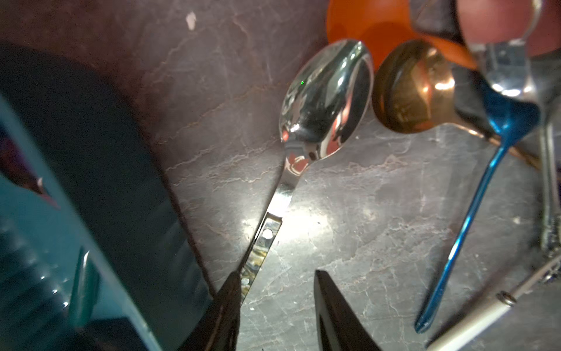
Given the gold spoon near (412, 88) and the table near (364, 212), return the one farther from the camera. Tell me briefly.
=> The more distant is the table.
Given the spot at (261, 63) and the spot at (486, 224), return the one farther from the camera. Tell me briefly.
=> The more distant is the spot at (486, 224).
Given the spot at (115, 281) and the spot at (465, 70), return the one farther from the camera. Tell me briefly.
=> The more distant is the spot at (465, 70).
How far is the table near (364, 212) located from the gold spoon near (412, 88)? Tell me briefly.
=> Close to 7.7 centimetres.
